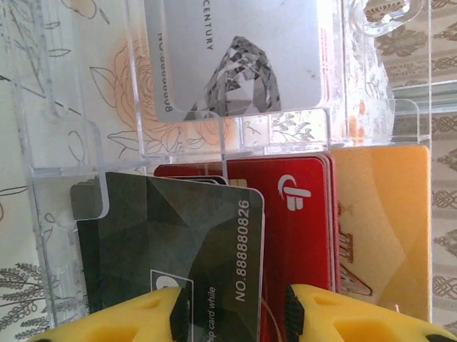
I'm trying to aim at the dark grey credit card at (169, 232) — tell me the sideways and up/down shift. In cm, please. Number only. Use signs: + is right and up.
Answer: (-1.9, 1.9)
